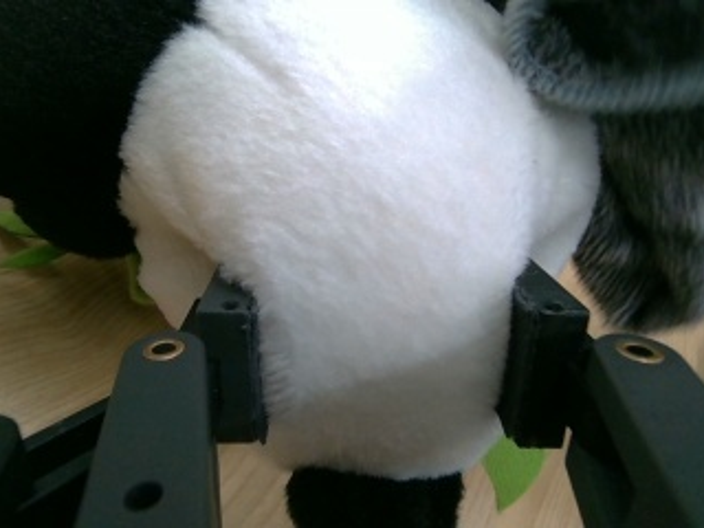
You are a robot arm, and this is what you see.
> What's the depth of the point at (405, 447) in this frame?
8.6 cm
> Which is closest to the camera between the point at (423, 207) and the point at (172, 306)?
the point at (423, 207)
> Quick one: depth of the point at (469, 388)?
8.3 cm
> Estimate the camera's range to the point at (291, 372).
8.1 cm
